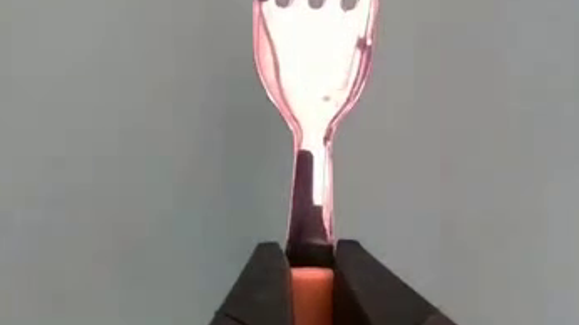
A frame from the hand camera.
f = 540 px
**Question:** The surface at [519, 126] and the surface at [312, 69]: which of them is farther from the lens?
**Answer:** The surface at [519, 126] is more distant.

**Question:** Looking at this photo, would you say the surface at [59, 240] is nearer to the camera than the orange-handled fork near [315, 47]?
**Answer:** no

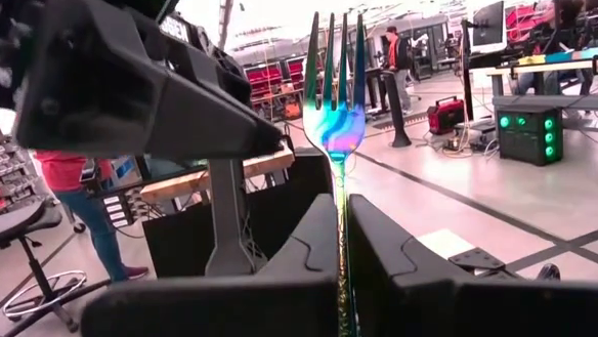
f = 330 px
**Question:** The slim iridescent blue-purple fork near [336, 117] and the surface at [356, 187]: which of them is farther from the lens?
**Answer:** The surface at [356, 187] is more distant.

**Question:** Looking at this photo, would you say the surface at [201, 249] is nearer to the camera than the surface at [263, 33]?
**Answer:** yes

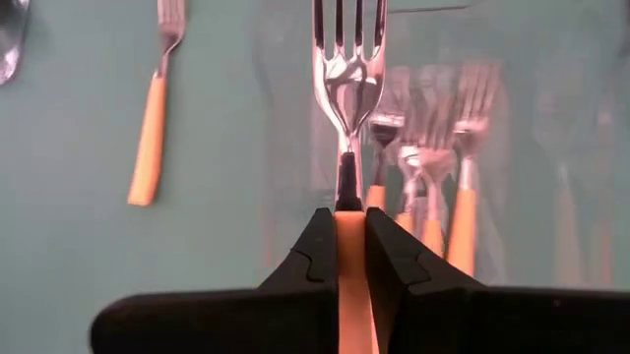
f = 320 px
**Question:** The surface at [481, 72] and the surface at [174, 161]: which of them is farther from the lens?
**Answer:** The surface at [174, 161] is more distant.

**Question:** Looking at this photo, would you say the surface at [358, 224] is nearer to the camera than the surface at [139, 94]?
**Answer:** yes

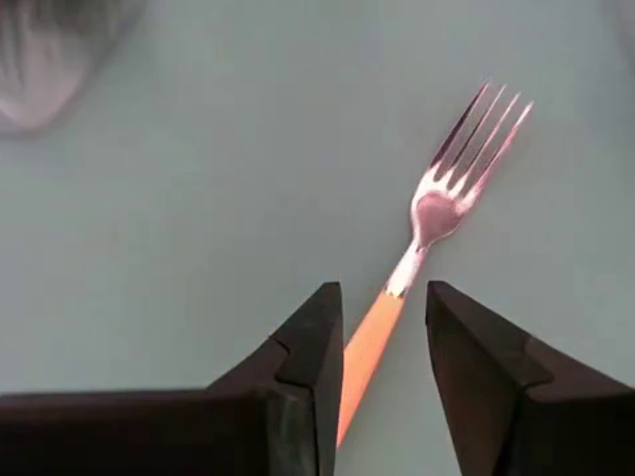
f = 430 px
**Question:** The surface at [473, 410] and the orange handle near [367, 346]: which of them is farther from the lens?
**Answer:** The orange handle near [367, 346] is more distant.

